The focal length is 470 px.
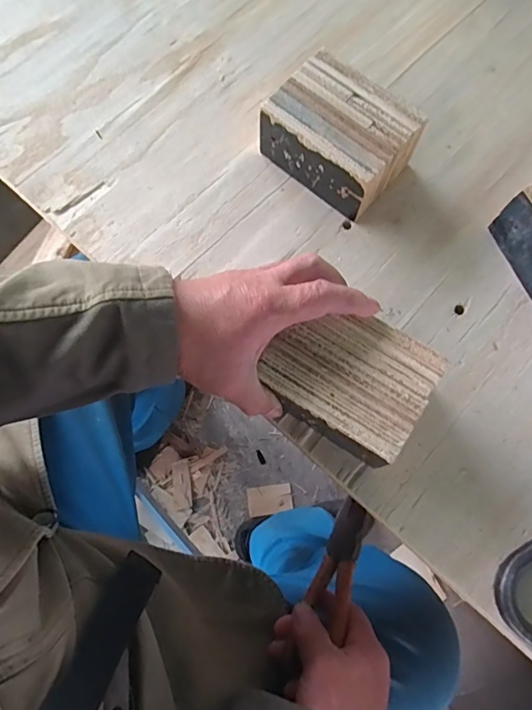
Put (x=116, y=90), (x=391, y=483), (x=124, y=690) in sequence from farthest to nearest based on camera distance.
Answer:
(x=116, y=90), (x=391, y=483), (x=124, y=690)

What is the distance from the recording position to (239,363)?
0.33m

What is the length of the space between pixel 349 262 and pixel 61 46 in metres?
0.41

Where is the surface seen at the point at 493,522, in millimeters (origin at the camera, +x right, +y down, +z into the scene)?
(180, 133, 375)

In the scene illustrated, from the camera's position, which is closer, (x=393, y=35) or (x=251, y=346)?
(x=251, y=346)

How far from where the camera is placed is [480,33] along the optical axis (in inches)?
21.00

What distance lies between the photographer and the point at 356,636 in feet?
1.32

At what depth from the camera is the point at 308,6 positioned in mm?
546

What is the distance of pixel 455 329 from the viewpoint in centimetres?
42.3

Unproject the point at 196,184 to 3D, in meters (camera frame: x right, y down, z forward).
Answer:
(-0.068, -0.167, 0.464)

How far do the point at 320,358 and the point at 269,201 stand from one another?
0.19 meters

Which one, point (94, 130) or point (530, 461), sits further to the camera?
point (94, 130)

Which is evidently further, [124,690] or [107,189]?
[107,189]

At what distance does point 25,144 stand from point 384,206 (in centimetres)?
36.6

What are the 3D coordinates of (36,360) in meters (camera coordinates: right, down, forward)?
(-0.143, 0.003, 0.294)

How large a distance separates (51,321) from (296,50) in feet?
1.38

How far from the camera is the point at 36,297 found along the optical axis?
0.30 meters

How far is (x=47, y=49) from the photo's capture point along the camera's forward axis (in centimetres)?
52.2

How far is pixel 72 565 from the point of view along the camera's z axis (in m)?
0.34

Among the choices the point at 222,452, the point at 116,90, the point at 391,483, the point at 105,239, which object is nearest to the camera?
the point at 391,483

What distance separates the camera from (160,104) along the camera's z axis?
0.50 meters

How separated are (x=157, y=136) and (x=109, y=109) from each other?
0.209ft

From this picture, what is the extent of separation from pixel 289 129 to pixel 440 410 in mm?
276
